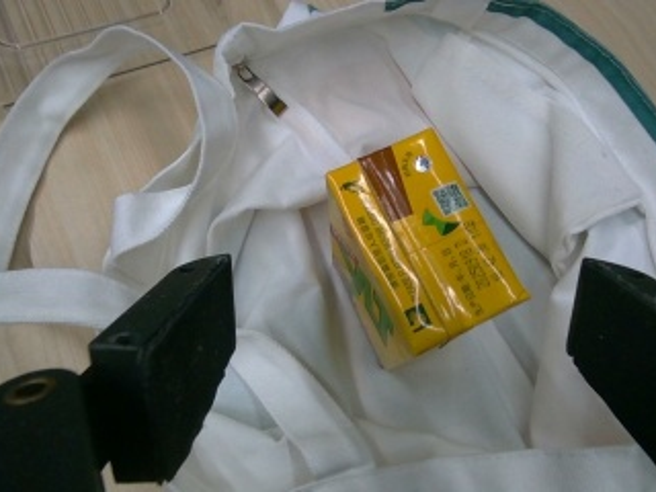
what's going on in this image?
a robot gripper's black jaws are on either side of a small yellow carton lying on a crumpled white cloth bag, with a light wood-look surface underneath.
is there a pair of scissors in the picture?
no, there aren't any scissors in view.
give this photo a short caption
yellow carton on a white cloth bag
Depth-wise, the yellow drink carton pack located at 419,269 or the crumpled white cloth bag located at 540,154: which comes first?
the yellow drink carton pack
